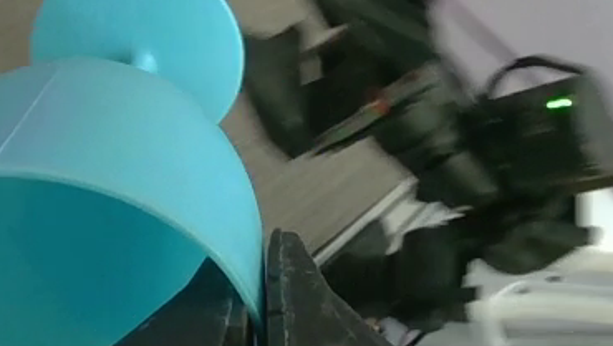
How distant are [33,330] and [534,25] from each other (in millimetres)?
774

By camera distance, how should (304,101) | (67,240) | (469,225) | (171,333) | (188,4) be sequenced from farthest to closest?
1. (469,225)
2. (304,101)
3. (188,4)
4. (67,240)
5. (171,333)

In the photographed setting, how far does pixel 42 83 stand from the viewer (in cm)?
11.7

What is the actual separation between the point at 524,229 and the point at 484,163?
6.0 centimetres

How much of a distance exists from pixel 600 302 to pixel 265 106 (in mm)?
370

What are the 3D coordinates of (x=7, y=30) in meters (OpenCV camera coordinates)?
(-0.204, -0.097, 0.474)

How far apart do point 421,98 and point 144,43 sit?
17.8 centimetres

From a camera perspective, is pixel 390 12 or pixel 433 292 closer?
pixel 390 12

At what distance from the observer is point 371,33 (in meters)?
0.329

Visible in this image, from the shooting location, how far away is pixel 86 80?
11.9cm

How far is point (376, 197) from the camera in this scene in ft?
2.657

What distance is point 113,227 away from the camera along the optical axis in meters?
0.156

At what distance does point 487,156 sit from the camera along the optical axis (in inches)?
16.33

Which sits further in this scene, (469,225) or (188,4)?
(469,225)

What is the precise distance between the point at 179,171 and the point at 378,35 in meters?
0.236

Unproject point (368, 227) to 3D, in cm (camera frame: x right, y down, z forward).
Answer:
(6.6, 5.8, 77.8)

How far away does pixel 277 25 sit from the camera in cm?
71.3

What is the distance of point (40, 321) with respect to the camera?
0.481 ft

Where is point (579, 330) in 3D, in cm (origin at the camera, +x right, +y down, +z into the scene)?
(31.5, 18.2, 85.4)

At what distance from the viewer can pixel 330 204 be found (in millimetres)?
739

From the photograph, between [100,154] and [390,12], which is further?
[390,12]

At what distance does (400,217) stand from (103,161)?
74.8cm

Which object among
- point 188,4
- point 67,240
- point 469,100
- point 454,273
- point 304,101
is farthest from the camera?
point 454,273
